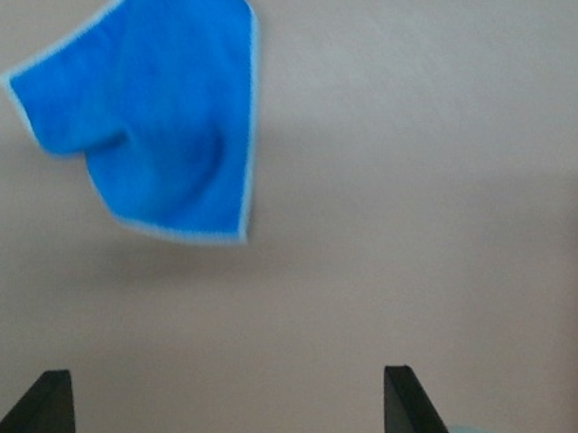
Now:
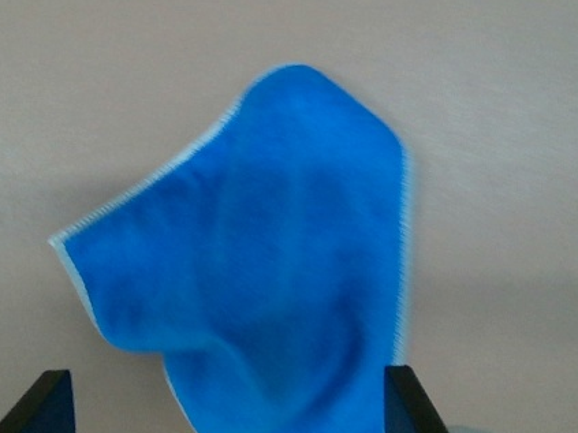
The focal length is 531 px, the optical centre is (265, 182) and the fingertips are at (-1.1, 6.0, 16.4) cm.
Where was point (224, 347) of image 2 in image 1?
[132, 143]
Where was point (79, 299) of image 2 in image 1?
[22, 122]
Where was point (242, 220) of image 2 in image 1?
[140, 61]
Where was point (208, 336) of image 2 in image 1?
[119, 136]
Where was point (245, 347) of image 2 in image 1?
[145, 145]
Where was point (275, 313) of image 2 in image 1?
[165, 124]
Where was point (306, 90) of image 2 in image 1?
out of view
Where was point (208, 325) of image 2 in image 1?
[118, 130]
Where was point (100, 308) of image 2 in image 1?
[38, 127]
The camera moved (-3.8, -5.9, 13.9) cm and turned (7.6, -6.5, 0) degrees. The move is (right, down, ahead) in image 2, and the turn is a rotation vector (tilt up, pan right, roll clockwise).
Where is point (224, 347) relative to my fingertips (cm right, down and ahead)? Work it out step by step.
Match in image 1: (132, 143)
Lens distortion: small
Corrected for the turn = (132, 143) rotated by (-7.6, 6.5, 0) degrees = (195, 214)
Shift in y = 214 - 347 = -133 px
Pixels from centre = 214 - 182 = 32 px
Depth = (focal length · move down - pixels from centre · move ahead) / shift = (531 · (-5.9) - 32 · 13.9) / (-133) = (-3132.9 - 444.8) / (-133) = -3577.7 / (-133) = 26.9 cm
Right of the camera = (x - centre x) · depth / focal length = (224 - 265) · 26.9 / 531 = -2.1 cm
Down from the camera = (y - centre y) · depth / focal length = (347 - 182) · 26.9 / 531 = 8.4 cm
Offset = (right, down, depth) - fingertips = (-2.1, 8.4, 26.9) - (-1.1, 6.0, 16.4) = (-1.0, 2.4, 10.5) cm
Between the fingers? no
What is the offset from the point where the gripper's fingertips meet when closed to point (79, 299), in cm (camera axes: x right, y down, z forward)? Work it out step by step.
Match in image 1: (22, 122)
Lens distortion: small
Corrected for the turn = (22, 122) rotated by (-7.6, 6.5, 0) degrees = (93, 194)
Shift in y = 194 - 299 = -105 px
Pixels from centre = 194 - 182 = 12 px
Depth = (focal length · move down - pixels from centre · move ahead) / shift = (531 · (-5.9) - 12 · 13.9) / (-105) = (-3132.9 - 166.8) / (-105) = -3299.7 / (-105) = 31.4 cm
Right of the camera = (x - centre x) · depth / focal length = (79 - 265) · 31.4 / 531 = -11.0 cm
Down from the camera = (y - centre y) · depth / focal length = (299 - 182) · 31.4 / 531 = 6.9 cm
Offset = (right, down, depth) - fingertips = (-11.0, 6.9, 31.4) - (-1.1, 6.0, 16.4) = (-9.9, 0.9, 15.0) cm
Between the fingers? no
